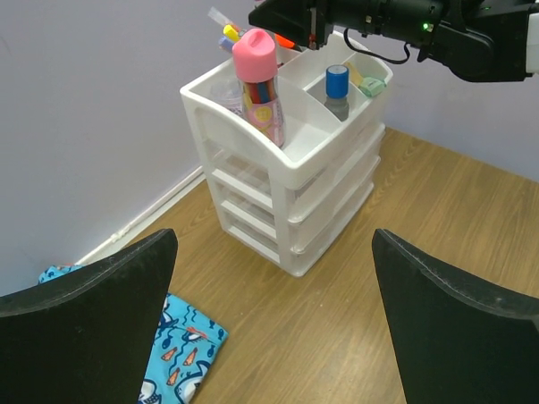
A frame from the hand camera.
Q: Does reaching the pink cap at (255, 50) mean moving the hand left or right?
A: left
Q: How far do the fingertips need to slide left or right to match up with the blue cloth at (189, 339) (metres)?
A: 0.119 metres left
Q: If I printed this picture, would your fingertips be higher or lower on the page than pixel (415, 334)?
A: higher
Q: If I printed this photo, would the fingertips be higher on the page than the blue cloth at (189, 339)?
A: yes
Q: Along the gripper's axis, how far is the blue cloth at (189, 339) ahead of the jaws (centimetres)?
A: 6.1 centimetres
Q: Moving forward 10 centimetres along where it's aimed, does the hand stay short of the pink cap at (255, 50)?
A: yes
